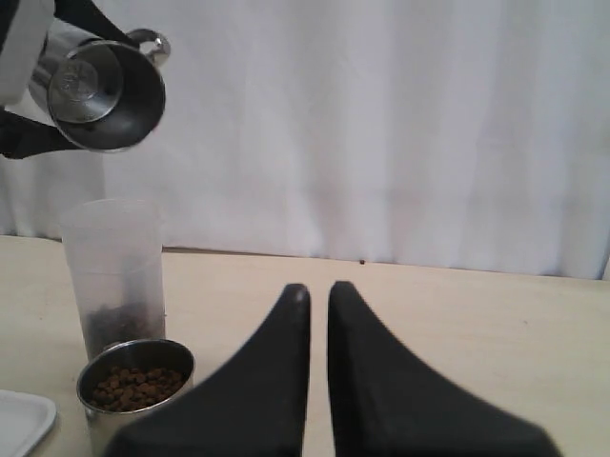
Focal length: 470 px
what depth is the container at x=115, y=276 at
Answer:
40.3 cm
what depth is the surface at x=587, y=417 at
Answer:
42.7 cm
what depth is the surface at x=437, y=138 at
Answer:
64.4 cm
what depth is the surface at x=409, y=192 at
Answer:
67.9 cm
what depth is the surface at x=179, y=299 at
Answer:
61.3 cm
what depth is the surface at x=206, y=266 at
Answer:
71.2 cm
